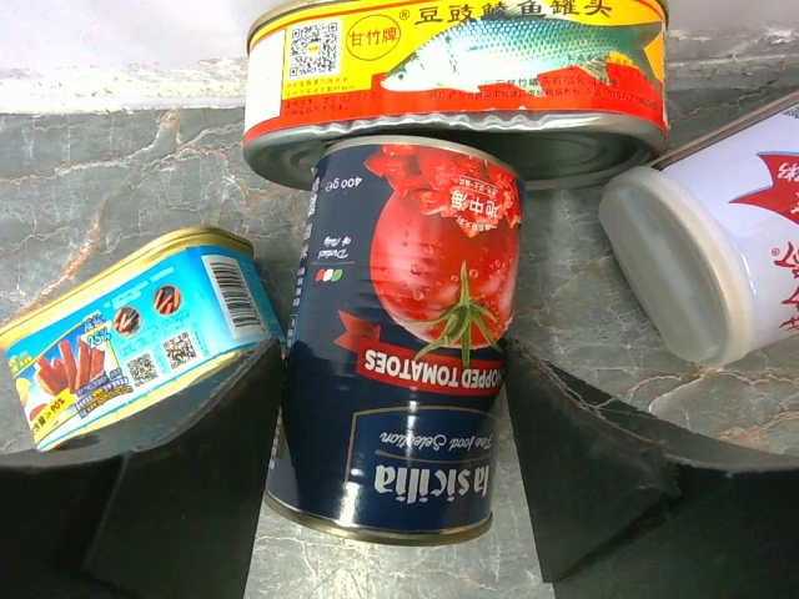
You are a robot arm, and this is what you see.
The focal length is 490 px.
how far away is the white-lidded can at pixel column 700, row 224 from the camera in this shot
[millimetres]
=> Roughly 125 millimetres
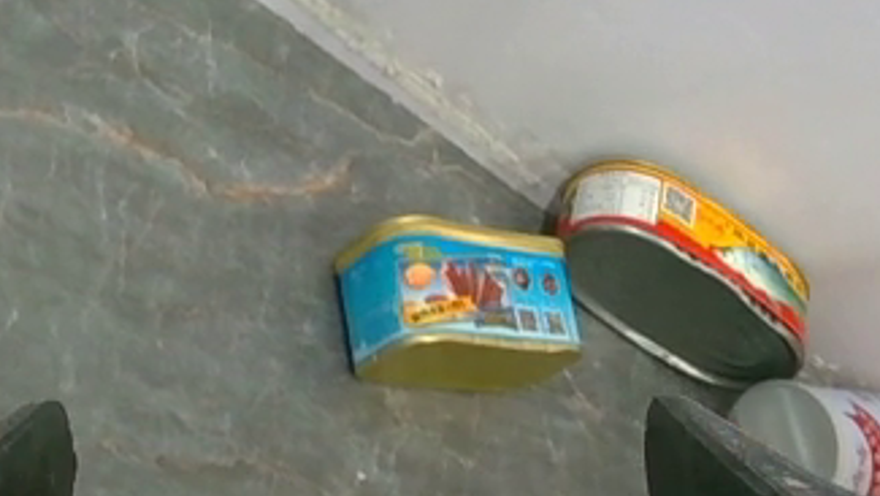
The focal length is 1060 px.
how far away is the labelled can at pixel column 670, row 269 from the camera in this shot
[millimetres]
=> Roughly 489 millimetres
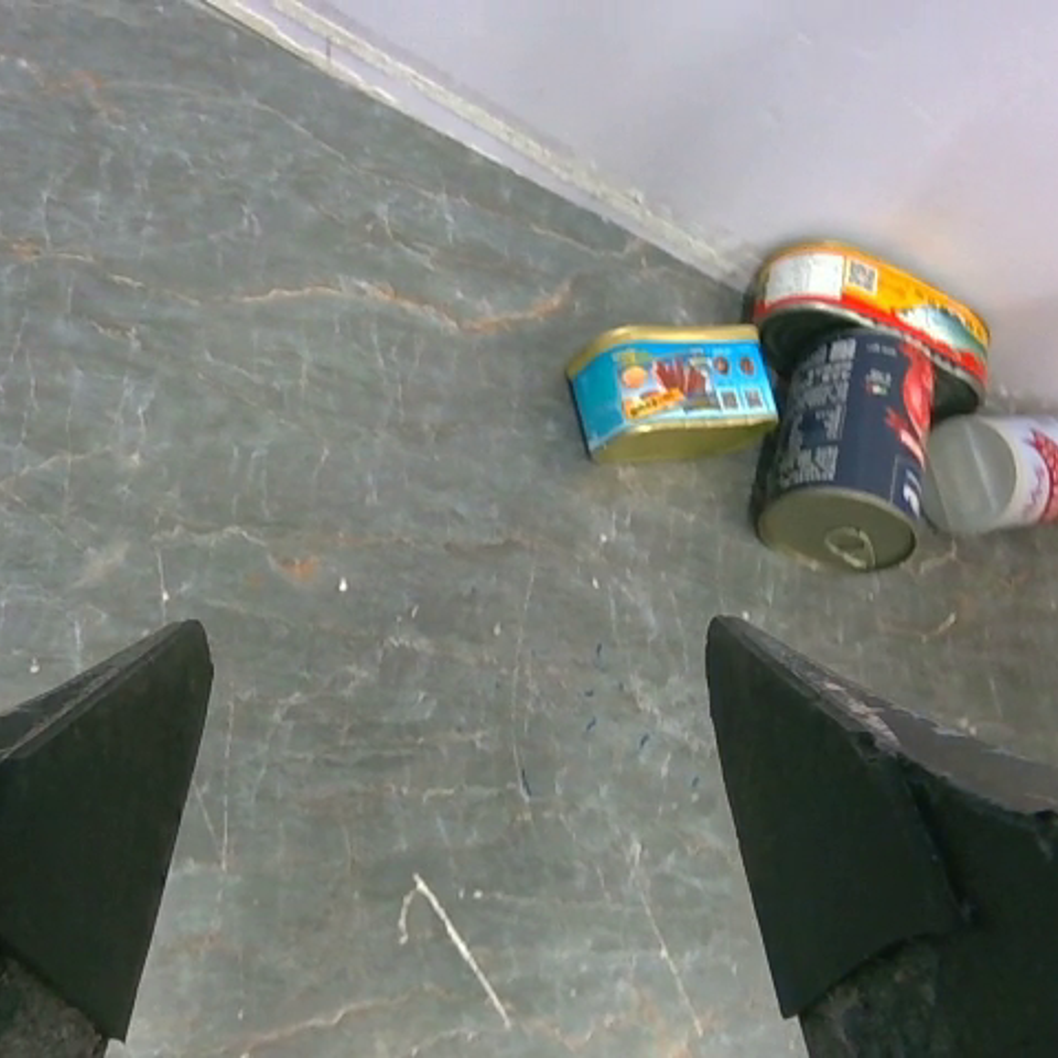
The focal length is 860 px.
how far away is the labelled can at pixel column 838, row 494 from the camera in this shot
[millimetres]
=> Roughly 405 millimetres
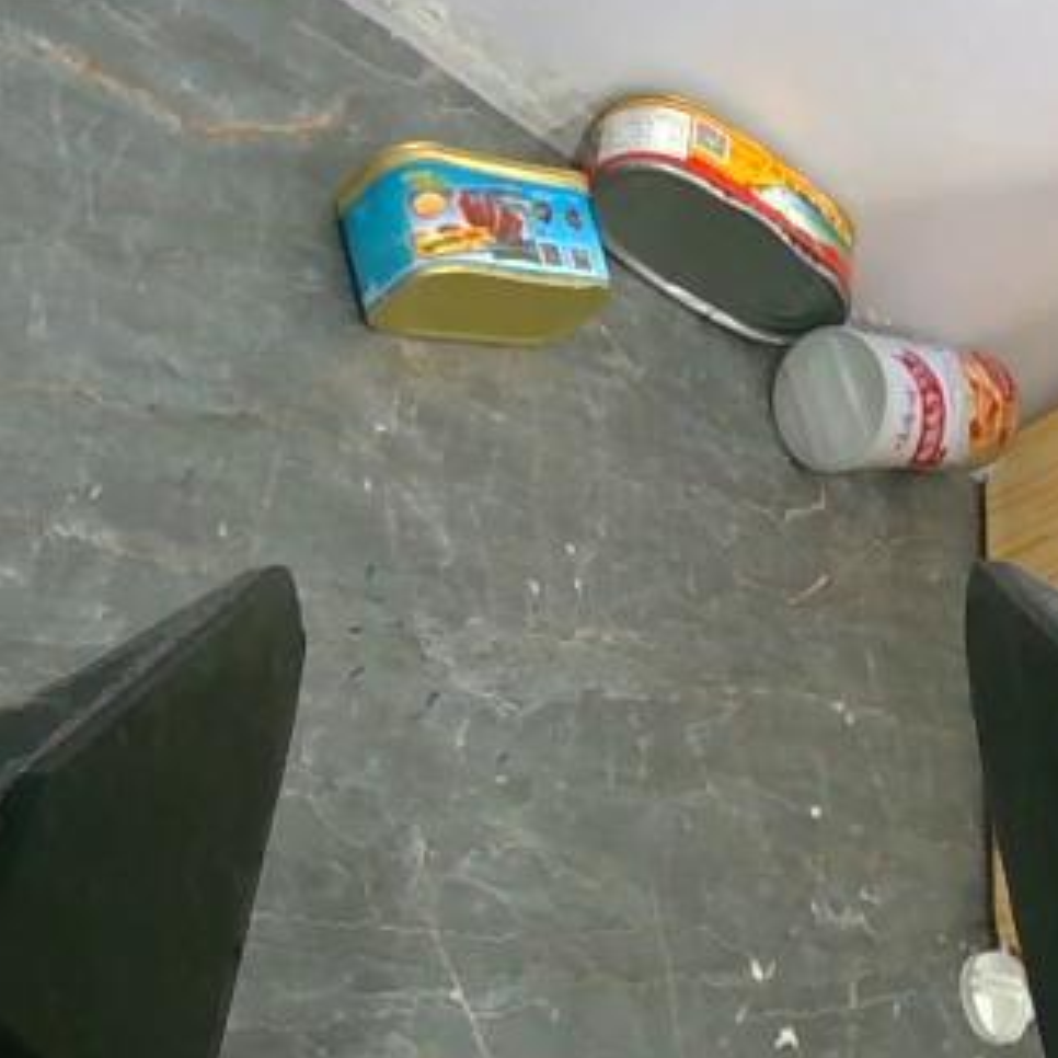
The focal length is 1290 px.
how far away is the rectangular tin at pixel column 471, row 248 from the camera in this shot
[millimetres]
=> Roughly 450 millimetres
